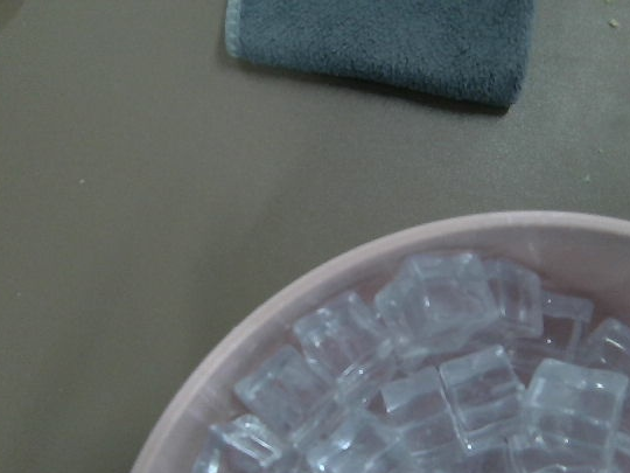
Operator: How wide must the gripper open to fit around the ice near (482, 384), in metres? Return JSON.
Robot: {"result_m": 0.023}
